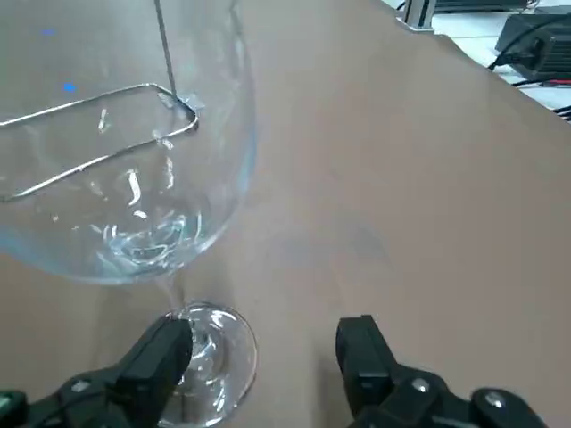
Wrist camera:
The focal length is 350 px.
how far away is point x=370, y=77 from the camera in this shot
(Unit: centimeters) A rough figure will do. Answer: 47 centimeters or so.
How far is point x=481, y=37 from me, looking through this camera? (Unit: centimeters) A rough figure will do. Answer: 63 centimeters or so.
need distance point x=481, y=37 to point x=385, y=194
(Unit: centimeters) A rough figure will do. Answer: They're about 53 centimeters apart.
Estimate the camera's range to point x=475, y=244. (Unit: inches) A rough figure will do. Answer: Close to 10 inches.
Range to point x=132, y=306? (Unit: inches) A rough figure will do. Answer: It's about 8 inches away.
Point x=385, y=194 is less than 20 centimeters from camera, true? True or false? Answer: False.
